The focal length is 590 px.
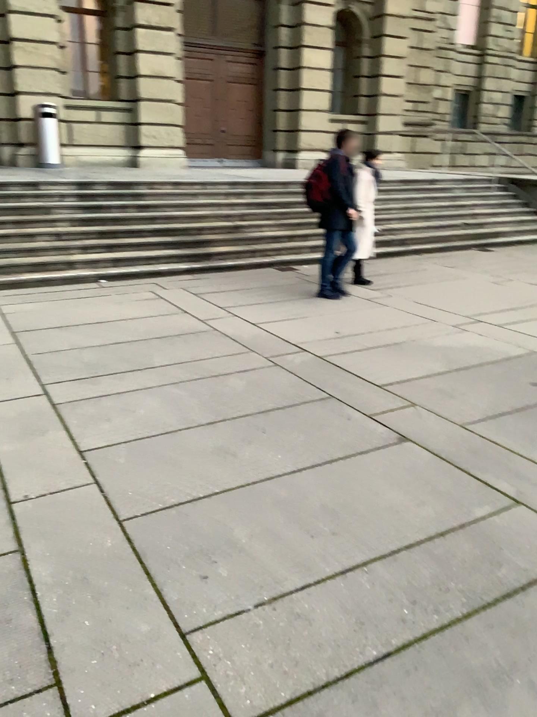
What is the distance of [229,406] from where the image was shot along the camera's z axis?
3.77 metres

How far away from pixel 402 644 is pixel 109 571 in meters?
1.09

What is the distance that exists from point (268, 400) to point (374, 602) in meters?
1.89

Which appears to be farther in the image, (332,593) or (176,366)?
(176,366)

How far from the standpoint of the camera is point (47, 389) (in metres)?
4.02

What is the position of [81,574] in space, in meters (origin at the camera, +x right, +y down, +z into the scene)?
(-0.70, 0.84, 2.23)

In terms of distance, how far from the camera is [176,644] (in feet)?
6.27

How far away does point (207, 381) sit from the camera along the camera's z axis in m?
4.18

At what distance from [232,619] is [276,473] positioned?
1.02 metres

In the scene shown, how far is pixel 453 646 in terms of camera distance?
6.33 feet

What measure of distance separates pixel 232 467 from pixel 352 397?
4.00ft

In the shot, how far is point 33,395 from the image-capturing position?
3924mm

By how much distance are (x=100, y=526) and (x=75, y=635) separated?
0.62 meters

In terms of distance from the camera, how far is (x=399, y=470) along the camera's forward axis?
3.02 meters

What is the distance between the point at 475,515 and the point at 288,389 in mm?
1694

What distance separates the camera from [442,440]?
132 inches

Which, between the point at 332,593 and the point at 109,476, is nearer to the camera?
the point at 332,593

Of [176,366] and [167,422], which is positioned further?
[176,366]

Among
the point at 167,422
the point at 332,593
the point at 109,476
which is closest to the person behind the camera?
the point at 332,593

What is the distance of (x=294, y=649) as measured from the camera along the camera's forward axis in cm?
191

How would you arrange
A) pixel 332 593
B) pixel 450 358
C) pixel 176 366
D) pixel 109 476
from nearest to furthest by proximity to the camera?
pixel 332 593
pixel 109 476
pixel 176 366
pixel 450 358

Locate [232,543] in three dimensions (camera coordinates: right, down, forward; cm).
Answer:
(-14, 79, 243)

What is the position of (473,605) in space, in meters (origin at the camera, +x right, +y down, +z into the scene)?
(0.73, 0.90, 2.11)
